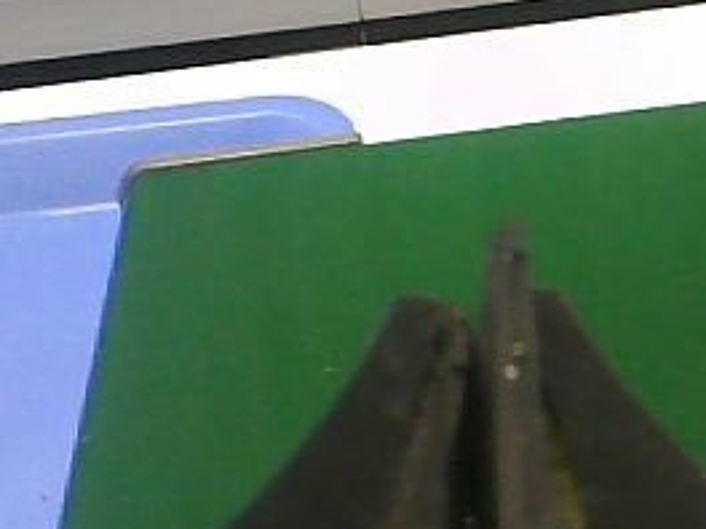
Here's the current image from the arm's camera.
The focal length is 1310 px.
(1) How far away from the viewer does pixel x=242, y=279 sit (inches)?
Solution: about 15.6 in
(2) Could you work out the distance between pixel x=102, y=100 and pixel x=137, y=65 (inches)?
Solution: about 1.2 in
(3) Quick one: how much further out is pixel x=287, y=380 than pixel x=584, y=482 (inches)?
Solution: about 11.1 in
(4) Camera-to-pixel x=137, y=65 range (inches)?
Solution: about 24.6 in
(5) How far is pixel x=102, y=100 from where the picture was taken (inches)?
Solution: about 23.8 in
